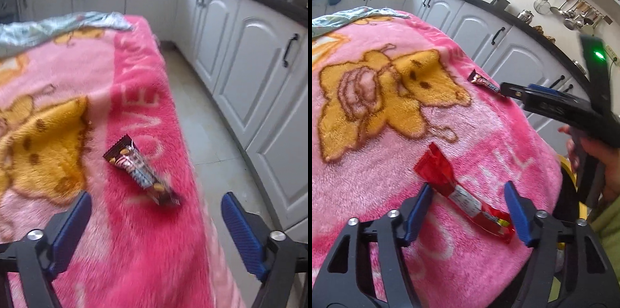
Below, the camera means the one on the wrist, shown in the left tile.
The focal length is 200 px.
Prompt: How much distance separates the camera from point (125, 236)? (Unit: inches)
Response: 5.9 in

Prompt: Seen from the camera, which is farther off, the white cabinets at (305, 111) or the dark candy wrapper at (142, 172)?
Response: the white cabinets

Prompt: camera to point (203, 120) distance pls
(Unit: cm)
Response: 106.5 cm

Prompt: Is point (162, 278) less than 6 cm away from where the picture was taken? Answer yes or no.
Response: no

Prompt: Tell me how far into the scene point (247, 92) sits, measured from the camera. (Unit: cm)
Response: 75.4 cm

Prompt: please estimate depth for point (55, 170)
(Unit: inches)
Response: 7.0 in

